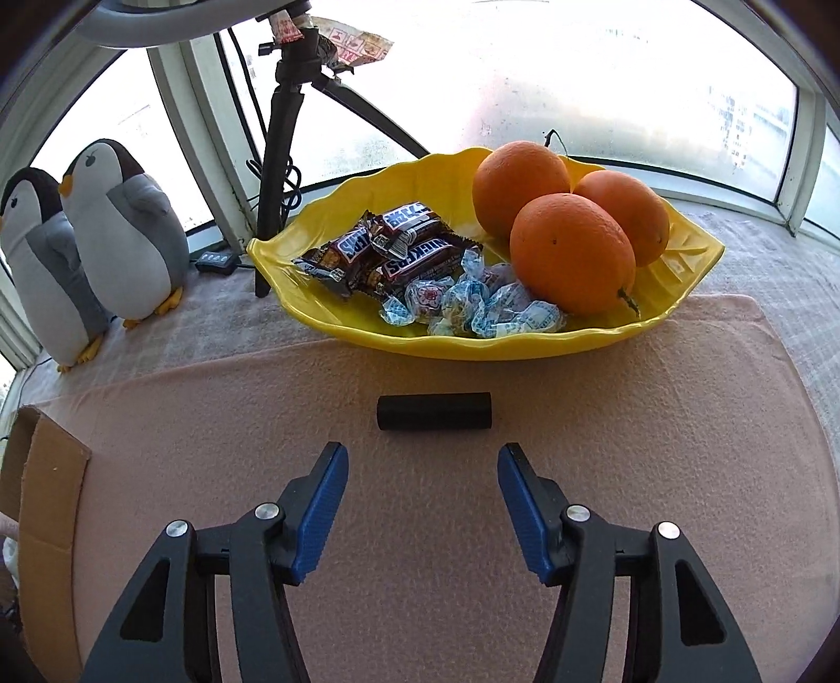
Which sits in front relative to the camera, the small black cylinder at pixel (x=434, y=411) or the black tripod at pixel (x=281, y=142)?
Of the small black cylinder at pixel (x=434, y=411) and the black tripod at pixel (x=281, y=142), nearest the camera position is the small black cylinder.
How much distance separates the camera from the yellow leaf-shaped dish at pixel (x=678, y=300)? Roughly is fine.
The estimated depth of the yellow leaf-shaped dish at pixel (x=678, y=300) from the camera is 14 cm.
